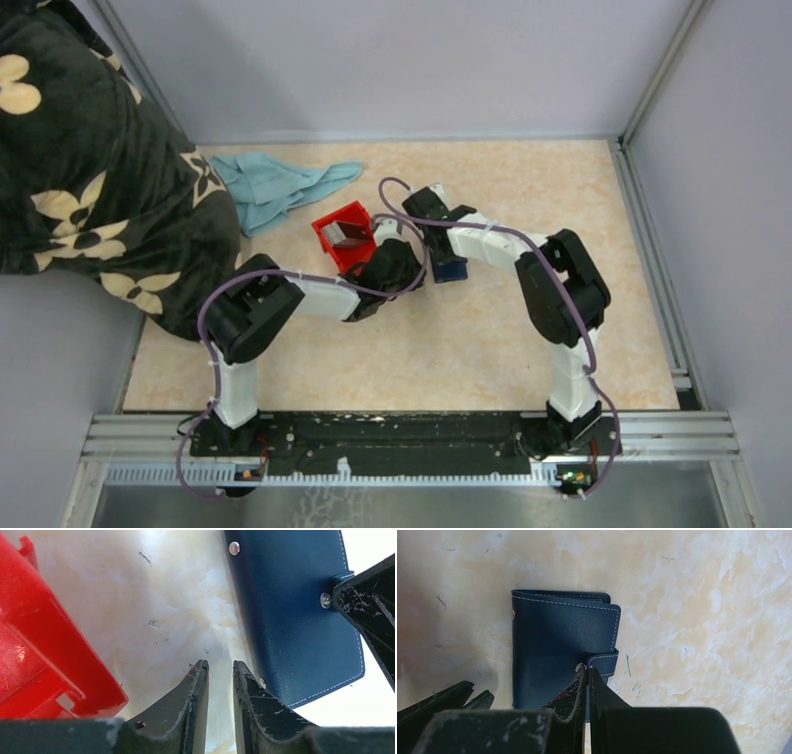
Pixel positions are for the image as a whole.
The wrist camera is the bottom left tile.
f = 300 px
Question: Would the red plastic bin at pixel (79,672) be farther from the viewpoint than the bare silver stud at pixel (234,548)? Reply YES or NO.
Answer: NO

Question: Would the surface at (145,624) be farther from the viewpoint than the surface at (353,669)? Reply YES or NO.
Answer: NO

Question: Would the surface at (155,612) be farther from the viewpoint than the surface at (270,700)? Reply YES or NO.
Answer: YES

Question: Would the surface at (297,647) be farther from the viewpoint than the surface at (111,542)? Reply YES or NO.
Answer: YES

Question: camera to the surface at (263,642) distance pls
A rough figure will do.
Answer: approximately 15 centimetres

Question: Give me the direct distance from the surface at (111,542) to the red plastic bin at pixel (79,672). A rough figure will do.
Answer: approximately 8 centimetres

